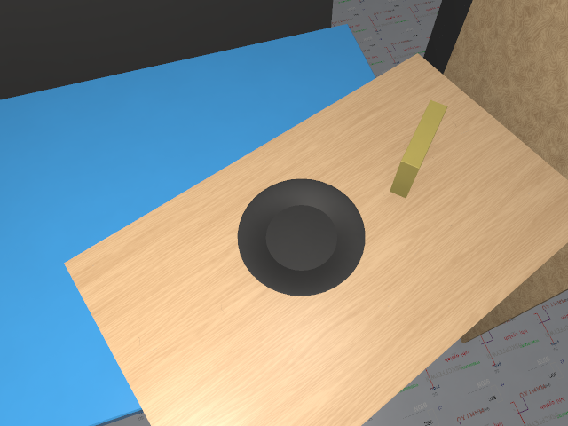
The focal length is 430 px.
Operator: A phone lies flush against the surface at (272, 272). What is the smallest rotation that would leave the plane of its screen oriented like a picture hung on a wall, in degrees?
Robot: approx. 75 degrees
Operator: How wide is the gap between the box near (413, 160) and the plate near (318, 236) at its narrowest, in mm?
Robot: approx. 65 millimetres
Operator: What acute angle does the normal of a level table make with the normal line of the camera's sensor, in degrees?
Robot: approx. 27 degrees
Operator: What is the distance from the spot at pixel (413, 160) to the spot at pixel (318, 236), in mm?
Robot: approx. 171 millimetres
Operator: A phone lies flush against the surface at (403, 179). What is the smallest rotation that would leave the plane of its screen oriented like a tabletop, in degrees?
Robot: approx. 90 degrees
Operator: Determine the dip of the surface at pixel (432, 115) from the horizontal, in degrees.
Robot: approx. 0 degrees
